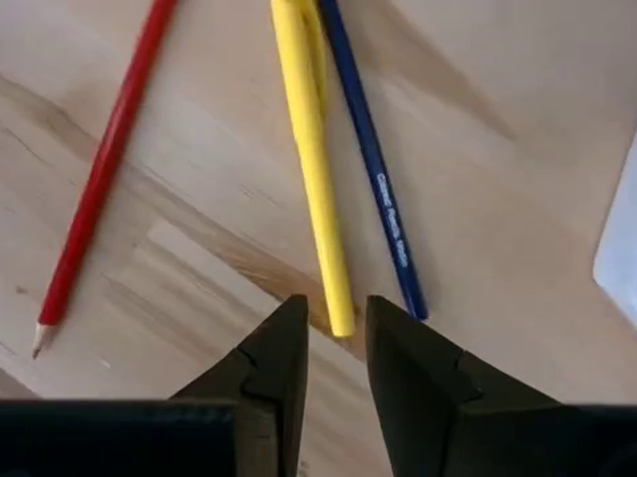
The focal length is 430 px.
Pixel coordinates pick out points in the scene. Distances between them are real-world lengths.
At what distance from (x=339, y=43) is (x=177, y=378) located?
14.9cm

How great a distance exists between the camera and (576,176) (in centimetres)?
17.9

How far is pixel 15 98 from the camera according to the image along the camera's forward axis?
0.562 feet

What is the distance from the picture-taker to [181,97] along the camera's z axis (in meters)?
0.173

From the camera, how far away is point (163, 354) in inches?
6.84

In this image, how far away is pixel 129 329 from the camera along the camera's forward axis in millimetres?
173

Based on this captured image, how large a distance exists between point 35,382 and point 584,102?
0.832 feet

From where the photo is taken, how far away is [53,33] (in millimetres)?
172

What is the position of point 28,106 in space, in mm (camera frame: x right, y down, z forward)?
(-119, -54, 172)

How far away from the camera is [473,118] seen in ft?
0.580

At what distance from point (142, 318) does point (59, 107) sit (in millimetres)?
93

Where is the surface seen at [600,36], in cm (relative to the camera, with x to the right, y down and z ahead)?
(11.5, -8.2, 17.8)

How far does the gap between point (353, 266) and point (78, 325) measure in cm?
11.5

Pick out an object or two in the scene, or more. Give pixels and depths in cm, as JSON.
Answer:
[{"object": "purple pencil", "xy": [377, 186], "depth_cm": 16.6}]

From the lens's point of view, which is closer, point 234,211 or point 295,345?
point 295,345

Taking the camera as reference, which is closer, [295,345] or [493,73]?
[295,345]

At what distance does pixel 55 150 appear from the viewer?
172mm
